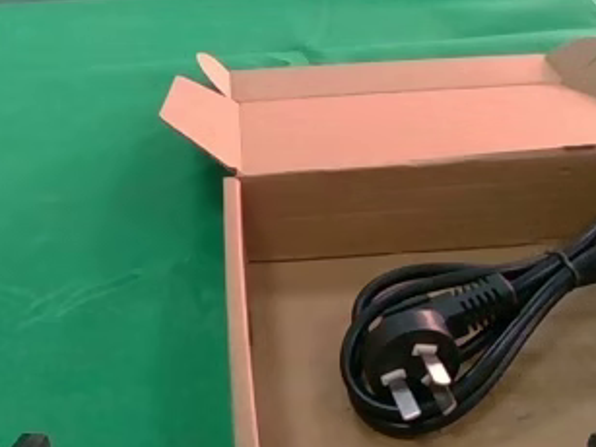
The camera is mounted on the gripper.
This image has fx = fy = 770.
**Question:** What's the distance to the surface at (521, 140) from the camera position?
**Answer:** 43.0 centimetres

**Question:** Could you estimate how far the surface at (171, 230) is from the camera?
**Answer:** 41.1 centimetres

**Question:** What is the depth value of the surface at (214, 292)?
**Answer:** 37.1 centimetres

